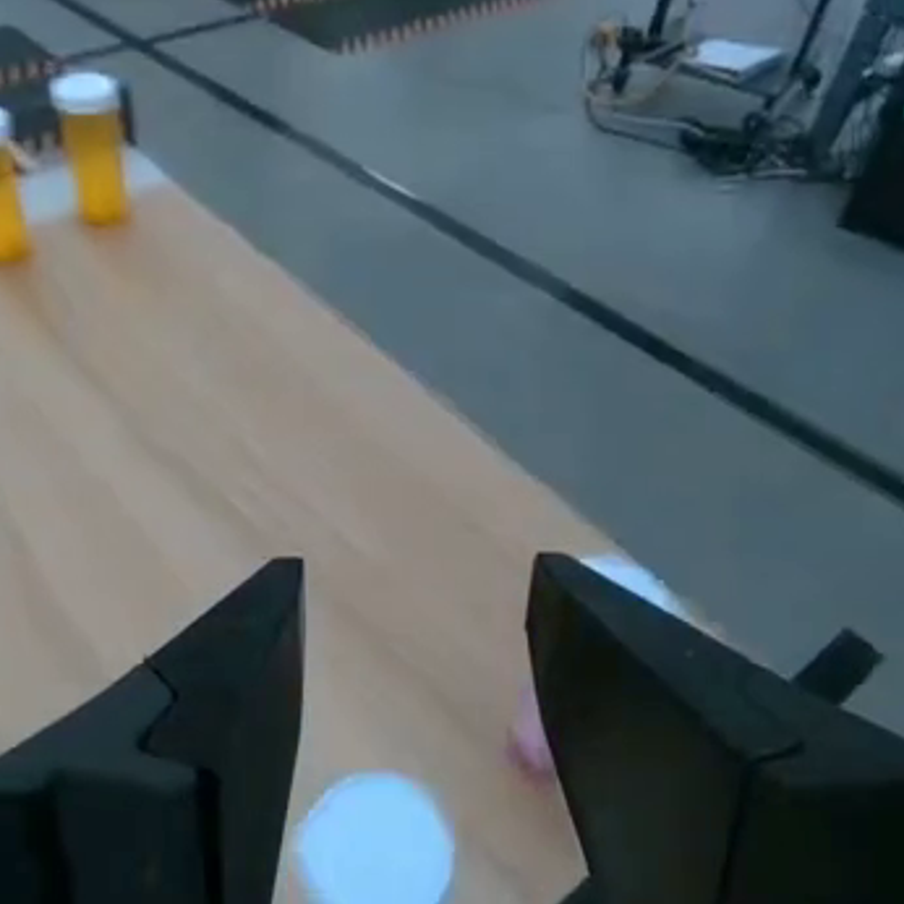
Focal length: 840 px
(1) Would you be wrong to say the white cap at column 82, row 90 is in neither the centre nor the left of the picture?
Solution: yes
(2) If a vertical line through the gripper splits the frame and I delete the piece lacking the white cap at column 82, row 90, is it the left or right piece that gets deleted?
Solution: right
